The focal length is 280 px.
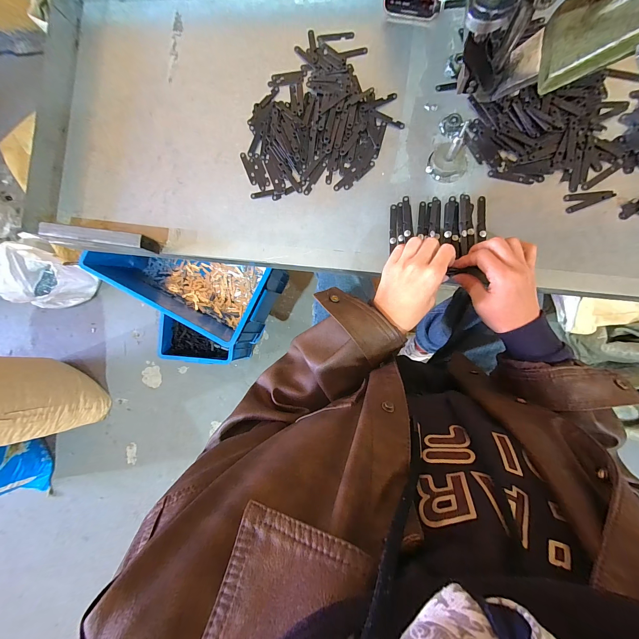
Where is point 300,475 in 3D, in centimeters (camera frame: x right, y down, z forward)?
(-1.3, 11.0, 19.8)

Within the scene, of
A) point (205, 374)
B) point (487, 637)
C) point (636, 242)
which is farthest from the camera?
point (205, 374)

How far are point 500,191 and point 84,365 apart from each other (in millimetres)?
1780

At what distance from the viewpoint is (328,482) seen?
195 millimetres

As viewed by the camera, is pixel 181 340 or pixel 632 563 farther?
pixel 181 340

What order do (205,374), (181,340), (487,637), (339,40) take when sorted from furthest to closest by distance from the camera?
1. (205,374)
2. (181,340)
3. (339,40)
4. (487,637)

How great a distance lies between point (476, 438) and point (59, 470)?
1.89 metres

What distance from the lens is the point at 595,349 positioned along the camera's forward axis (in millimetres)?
979

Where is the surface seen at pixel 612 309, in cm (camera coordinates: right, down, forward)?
(97.8, -3.5, 94.2)

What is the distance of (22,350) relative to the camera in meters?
1.43

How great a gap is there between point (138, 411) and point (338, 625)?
1.50 metres

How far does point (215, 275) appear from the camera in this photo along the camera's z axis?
1056 mm

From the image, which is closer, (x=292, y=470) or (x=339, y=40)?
(x=292, y=470)

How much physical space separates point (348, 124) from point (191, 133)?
9.36 inches

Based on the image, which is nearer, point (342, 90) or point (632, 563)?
point (632, 563)

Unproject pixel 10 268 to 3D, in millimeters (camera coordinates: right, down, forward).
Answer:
(-1433, -237, 1307)

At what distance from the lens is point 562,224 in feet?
1.15

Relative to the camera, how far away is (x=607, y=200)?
342 mm

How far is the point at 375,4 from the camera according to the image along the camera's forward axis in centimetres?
39.6

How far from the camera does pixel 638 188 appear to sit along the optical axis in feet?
1.10

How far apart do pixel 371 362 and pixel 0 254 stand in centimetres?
181.6

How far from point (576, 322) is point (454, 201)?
3.092 feet

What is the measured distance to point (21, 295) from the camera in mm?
1357
